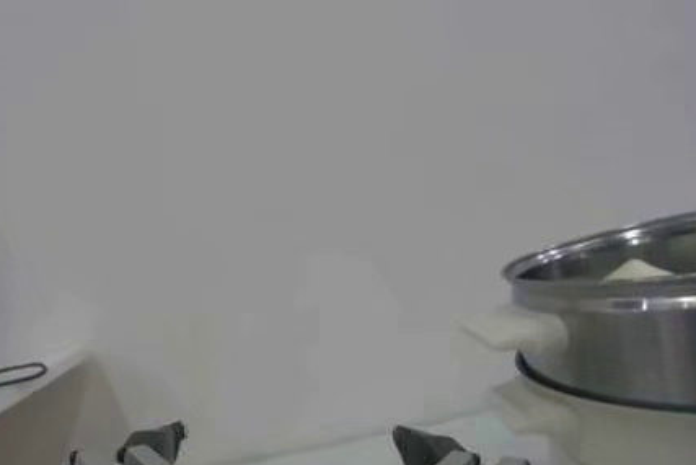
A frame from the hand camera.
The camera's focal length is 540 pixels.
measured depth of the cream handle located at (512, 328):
35.8 centimetres
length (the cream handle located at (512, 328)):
7.1 centimetres
